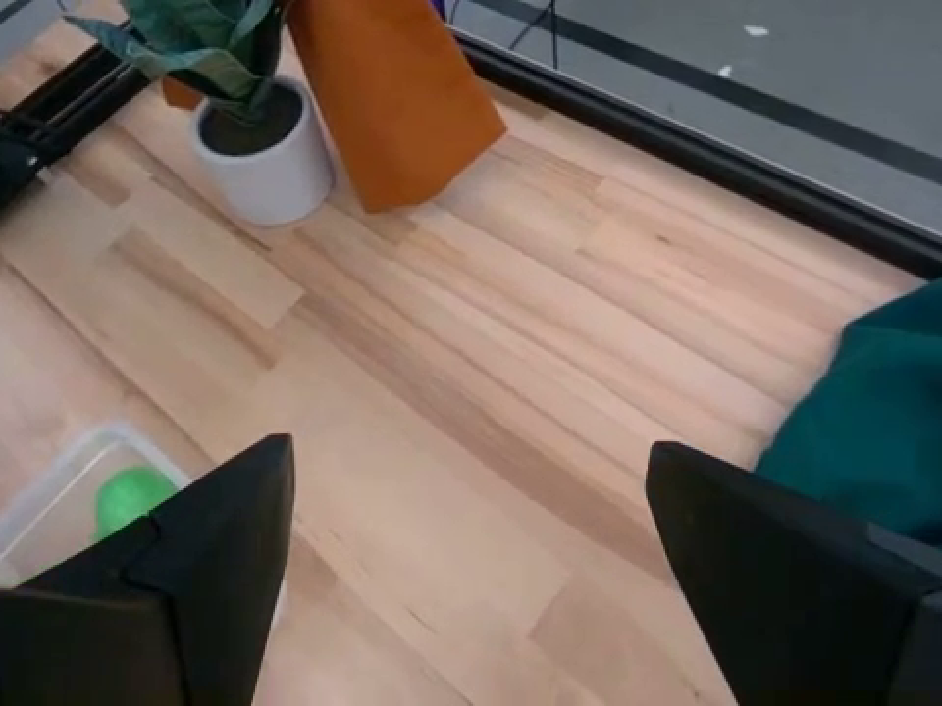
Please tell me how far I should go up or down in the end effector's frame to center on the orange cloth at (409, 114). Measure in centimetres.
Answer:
up by 5.9 cm
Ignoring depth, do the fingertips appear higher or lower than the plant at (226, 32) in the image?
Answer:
lower
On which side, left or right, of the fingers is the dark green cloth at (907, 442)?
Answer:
right
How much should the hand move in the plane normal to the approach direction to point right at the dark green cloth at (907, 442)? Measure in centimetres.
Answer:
right by 26.4 cm and down by 10.9 cm
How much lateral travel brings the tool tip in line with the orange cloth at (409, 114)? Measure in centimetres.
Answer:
left by 1.1 cm
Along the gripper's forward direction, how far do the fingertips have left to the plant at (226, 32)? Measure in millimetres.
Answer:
345 mm
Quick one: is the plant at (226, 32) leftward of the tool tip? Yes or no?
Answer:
yes
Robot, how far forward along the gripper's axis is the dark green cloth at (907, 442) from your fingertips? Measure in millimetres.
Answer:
215 mm
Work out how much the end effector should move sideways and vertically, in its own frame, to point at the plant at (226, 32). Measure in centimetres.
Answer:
left by 12.4 cm and up by 10.7 cm
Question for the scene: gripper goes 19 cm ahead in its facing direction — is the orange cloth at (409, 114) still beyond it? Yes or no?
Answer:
yes
